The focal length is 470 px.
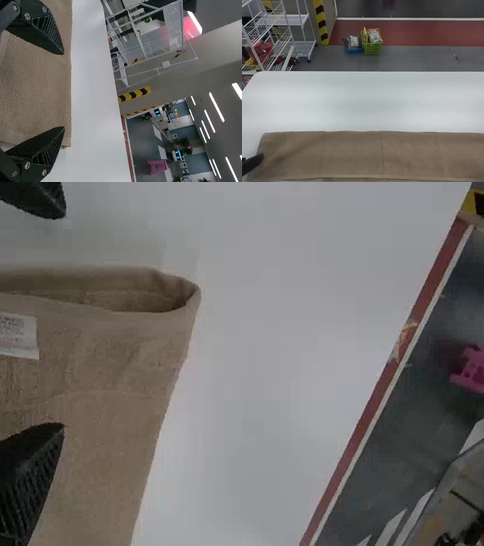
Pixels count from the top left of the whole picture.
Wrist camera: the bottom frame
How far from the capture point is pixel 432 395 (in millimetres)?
4026

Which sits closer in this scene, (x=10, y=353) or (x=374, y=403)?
(x=10, y=353)

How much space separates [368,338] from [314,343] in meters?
0.103

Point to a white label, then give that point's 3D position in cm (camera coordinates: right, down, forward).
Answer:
(2,334), at (-10.8, -1.3, 20.8)

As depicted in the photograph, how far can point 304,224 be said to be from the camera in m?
0.329

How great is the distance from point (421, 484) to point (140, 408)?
19.518ft

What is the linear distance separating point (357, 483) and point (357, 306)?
3.592 metres

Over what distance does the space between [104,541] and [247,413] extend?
6.05 inches

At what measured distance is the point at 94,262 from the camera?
231 millimetres

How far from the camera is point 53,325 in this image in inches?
8.59

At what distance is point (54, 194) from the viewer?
0.166 meters

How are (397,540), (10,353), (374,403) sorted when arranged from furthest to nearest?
1. (397,540)
2. (374,403)
3. (10,353)

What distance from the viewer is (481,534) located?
34.147 feet

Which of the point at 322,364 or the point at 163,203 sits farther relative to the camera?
the point at 322,364

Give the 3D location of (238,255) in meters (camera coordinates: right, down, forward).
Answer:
(-0.002, -0.071, 0.300)

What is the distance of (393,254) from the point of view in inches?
17.55

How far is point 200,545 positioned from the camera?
18.80 inches

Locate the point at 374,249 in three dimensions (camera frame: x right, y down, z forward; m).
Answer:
(0.120, -0.105, 0.414)
